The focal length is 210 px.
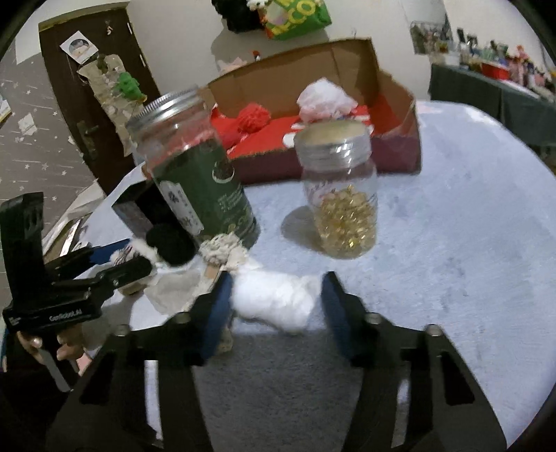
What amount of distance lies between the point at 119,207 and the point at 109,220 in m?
0.239

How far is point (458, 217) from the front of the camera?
0.379 ft

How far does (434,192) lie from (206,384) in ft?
0.702

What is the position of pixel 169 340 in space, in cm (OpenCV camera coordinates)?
(-4.0, 4.4, 6.3)

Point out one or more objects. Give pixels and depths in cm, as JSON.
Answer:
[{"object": "tall green-labelled jar", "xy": [201, 187], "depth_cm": 12.7}, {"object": "white tuft", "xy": [275, 298], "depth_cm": 10.5}]

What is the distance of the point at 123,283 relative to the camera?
13.6 centimetres

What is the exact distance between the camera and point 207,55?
40.07 inches

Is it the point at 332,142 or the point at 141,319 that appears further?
the point at 141,319

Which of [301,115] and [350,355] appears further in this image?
[301,115]

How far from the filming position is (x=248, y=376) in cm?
9.2

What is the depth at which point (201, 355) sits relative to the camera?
63 mm

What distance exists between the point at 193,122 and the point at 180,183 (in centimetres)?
3.8

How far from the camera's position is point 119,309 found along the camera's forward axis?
6.21 inches

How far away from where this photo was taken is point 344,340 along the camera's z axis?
0.073 meters

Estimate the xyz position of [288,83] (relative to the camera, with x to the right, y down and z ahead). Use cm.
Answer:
(2.4, -27.2, 35.7)

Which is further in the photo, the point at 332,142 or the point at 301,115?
the point at 301,115

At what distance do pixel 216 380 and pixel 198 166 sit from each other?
12.7 centimetres

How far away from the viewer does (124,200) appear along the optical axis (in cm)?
18.4
